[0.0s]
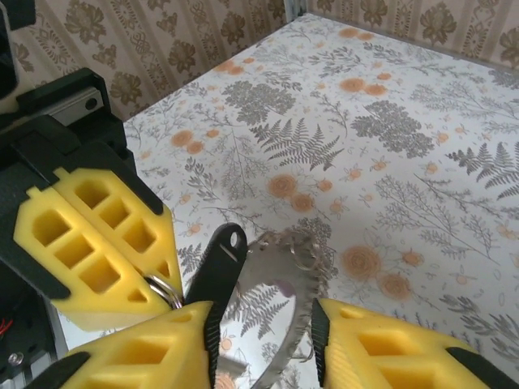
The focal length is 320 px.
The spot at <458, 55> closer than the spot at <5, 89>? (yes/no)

no

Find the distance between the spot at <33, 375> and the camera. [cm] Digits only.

34.4

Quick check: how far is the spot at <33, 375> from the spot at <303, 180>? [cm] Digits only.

38.6

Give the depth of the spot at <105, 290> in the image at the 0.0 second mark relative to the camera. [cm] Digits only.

11.3

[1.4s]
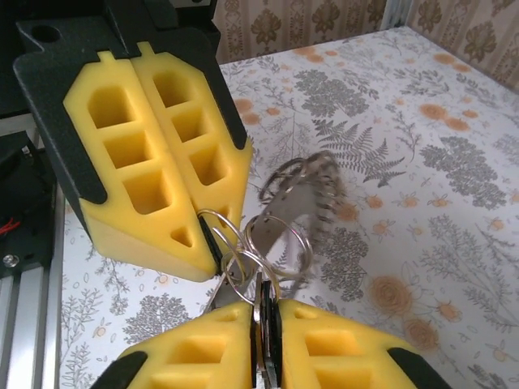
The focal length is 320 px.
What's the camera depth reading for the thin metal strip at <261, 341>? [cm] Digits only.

8.0

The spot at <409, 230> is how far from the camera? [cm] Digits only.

35.6

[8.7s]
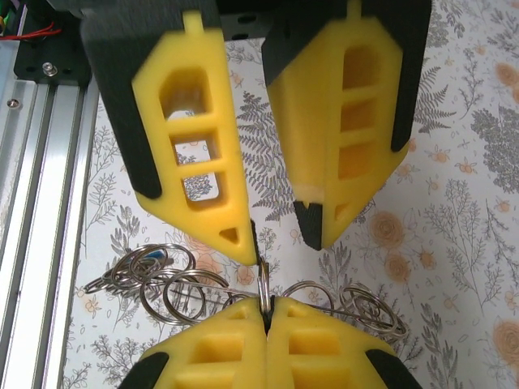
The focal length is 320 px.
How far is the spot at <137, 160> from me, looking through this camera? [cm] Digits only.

7.0

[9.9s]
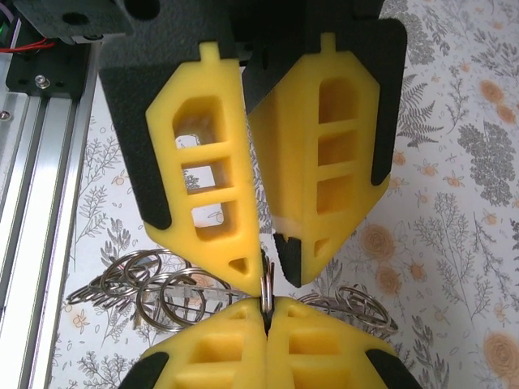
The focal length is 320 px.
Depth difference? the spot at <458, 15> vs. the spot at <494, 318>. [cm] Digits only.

18.4

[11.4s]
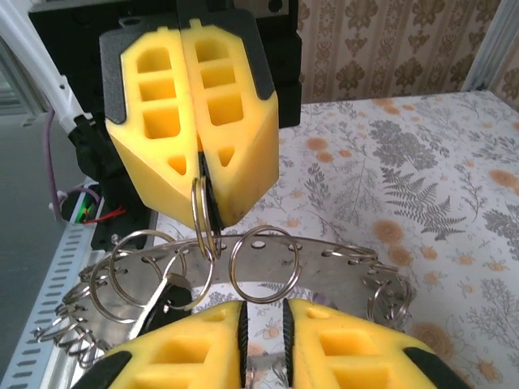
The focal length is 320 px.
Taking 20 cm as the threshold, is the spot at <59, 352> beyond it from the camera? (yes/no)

yes

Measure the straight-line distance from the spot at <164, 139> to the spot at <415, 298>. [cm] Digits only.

37.0

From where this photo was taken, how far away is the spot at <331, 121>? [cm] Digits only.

63.3

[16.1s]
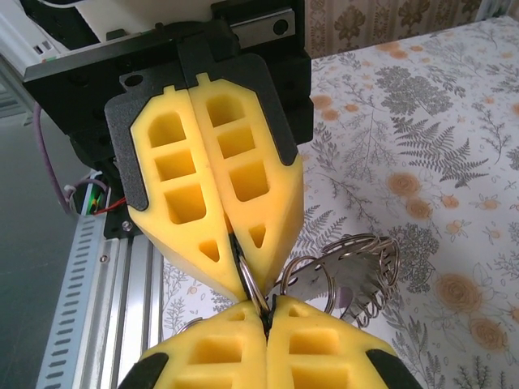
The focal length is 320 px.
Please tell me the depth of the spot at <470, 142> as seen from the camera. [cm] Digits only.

43.8

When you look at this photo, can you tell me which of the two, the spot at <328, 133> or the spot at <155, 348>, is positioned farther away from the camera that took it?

spot at <328, 133>

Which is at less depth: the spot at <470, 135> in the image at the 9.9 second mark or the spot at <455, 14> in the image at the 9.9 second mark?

spot at <470, 135> in the image at the 9.9 second mark

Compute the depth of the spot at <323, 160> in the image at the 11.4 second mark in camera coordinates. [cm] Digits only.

54.8

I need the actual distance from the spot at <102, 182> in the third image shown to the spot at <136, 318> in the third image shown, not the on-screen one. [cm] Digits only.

13.4

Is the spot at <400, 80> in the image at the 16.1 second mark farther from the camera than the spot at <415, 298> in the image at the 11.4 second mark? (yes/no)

yes

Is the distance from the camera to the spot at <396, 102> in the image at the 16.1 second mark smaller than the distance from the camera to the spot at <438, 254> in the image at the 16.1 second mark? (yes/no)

no

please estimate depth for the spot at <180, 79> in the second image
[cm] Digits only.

9.2

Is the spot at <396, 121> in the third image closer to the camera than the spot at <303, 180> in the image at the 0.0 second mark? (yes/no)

yes

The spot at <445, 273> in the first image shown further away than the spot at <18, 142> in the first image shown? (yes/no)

yes

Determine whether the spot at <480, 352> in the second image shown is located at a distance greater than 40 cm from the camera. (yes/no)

no

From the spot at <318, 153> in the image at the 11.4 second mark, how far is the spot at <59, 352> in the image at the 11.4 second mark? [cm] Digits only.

45.8

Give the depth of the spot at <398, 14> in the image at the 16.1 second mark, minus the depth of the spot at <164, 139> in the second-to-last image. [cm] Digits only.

59.3

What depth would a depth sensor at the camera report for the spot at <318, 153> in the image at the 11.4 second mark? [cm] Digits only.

56.1

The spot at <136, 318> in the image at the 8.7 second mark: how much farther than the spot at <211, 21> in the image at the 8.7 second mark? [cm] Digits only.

21.4

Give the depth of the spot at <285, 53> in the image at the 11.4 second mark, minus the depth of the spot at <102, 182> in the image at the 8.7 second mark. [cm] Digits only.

-16.7

